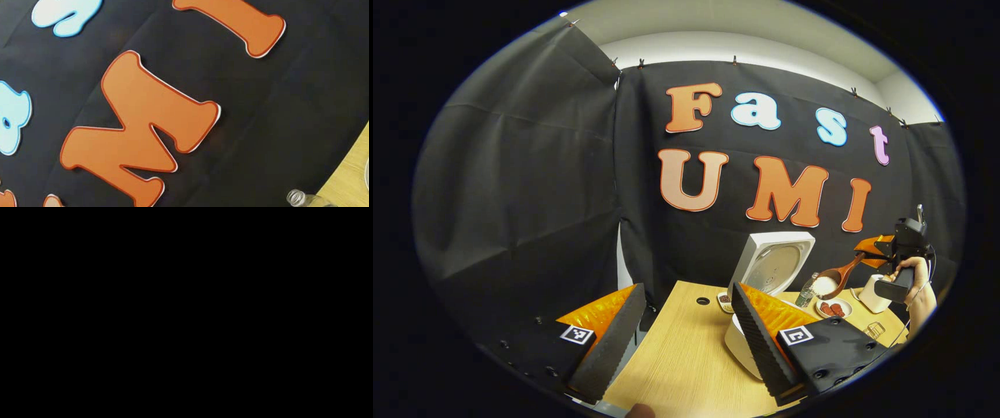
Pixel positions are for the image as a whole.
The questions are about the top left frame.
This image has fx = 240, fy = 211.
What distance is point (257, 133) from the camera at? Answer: Approx. 54.3 centimetres
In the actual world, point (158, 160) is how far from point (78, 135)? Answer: Approx. 21.7 centimetres
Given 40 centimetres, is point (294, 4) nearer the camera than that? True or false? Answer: False
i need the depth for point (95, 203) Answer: Approx. 54.0 centimetres
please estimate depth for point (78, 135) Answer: Approx. 53.1 centimetres
